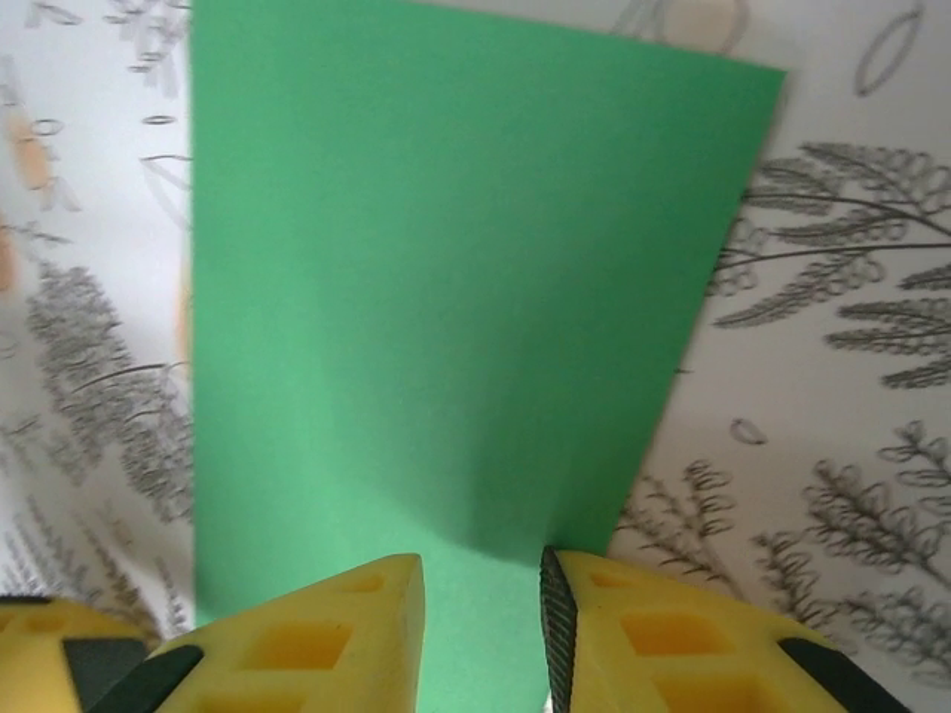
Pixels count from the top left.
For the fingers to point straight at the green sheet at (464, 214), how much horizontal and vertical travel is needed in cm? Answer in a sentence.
The in-plane displacement between the gripper axis and the green sheet amounts to 0.3 centimetres left and 5.5 centimetres up.

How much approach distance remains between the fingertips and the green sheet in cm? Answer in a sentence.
The fingertips would draw even with the green sheet after a forward move of 1.6 centimetres.

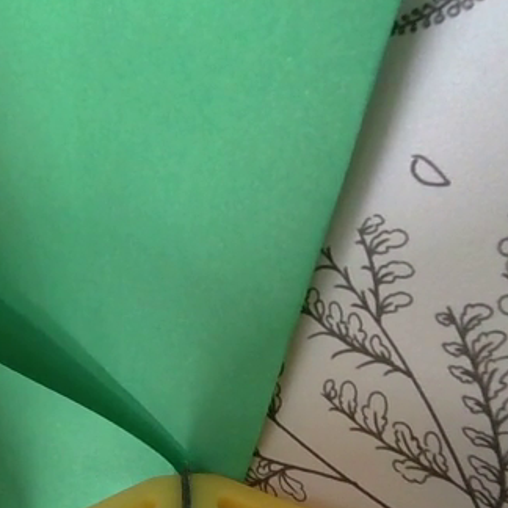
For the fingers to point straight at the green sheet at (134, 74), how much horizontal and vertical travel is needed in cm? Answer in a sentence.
The in-plane displacement between the gripper axis and the green sheet amounts to 0.7 centimetres left and 6.1 centimetres up.

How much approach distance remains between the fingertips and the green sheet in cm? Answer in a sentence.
The fingertips would draw even with the green sheet after a forward move of 1.3 centimetres.

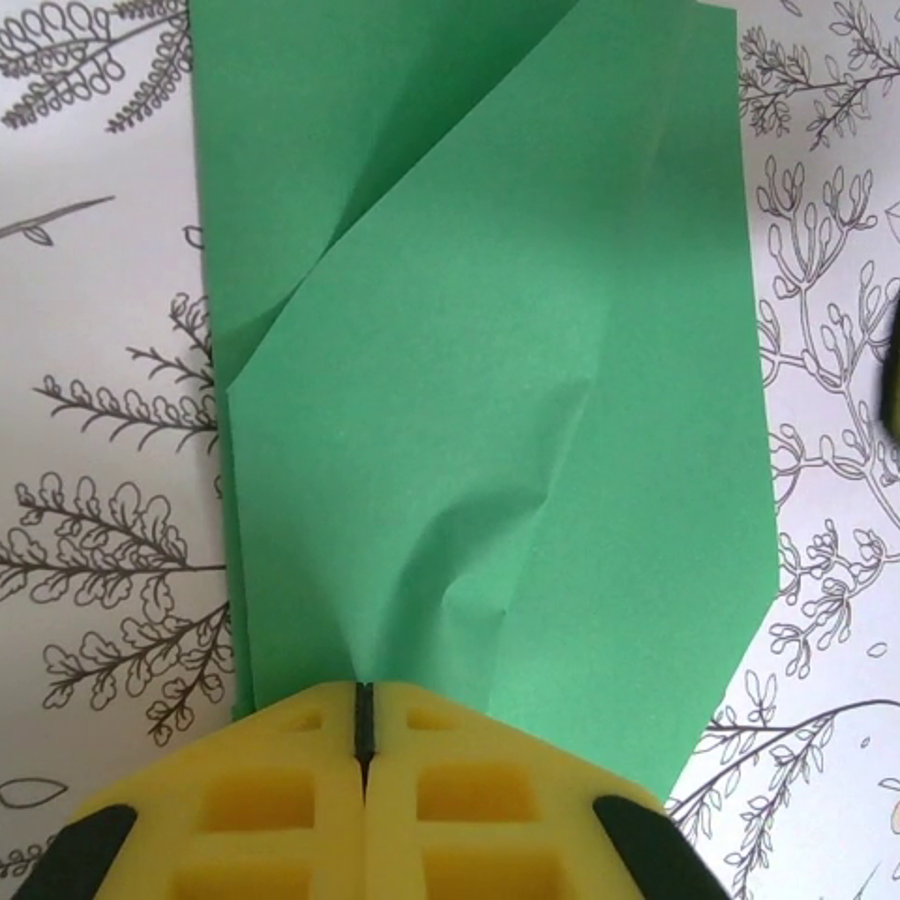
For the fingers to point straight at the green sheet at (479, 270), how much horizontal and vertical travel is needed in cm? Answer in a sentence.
The in-plane displacement between the gripper axis and the green sheet amounts to 1.4 centimetres right and 5.2 centimetres up.

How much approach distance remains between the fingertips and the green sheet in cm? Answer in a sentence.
The fingertips would draw even with the green sheet after a forward move of 2.4 centimetres.

